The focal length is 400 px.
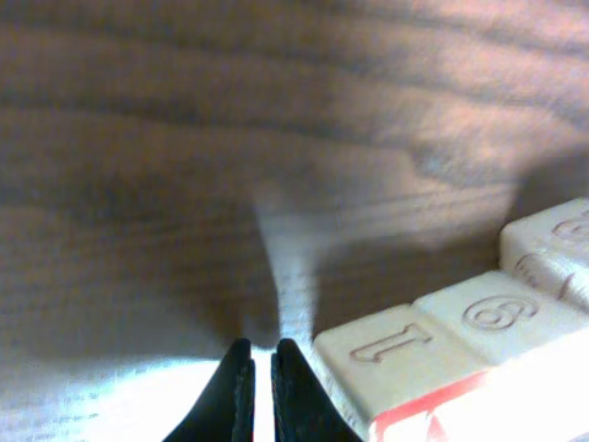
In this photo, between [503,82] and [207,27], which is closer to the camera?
[207,27]

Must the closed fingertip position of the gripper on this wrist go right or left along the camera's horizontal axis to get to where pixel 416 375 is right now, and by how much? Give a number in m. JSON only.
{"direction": "right", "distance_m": 0.035}

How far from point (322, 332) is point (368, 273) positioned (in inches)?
0.77

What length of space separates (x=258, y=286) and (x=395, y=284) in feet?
0.125

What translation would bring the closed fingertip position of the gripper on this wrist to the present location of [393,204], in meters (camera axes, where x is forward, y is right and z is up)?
(0.007, 0.034, 0.038)

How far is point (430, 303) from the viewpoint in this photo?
0.359 feet

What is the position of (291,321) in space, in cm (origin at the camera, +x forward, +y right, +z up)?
(10.1, -0.1, -2.5)

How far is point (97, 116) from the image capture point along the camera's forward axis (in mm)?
73

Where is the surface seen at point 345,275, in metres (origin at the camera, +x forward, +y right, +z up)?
(0.103, 0.013, -0.014)

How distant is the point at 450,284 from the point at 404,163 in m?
0.039

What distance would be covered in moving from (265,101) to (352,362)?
61 millimetres

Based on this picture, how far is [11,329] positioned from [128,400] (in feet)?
0.102

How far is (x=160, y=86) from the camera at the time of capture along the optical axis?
76 millimetres

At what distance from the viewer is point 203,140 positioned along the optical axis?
0.082 m

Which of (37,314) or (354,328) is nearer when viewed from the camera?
(37,314)

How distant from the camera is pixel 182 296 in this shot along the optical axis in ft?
0.292

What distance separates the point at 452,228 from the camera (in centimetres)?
11.1

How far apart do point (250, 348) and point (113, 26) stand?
0.252ft

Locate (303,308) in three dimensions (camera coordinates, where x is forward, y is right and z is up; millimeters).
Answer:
(101, 2, -22)

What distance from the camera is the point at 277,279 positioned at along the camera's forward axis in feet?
0.316

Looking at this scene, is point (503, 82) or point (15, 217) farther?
point (503, 82)

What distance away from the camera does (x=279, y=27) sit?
0.081 m

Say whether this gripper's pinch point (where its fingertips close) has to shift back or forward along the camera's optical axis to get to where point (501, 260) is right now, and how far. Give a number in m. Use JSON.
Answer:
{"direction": "forward", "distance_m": 0.024}

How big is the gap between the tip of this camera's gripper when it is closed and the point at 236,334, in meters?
0.008

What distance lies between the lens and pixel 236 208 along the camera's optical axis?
88mm
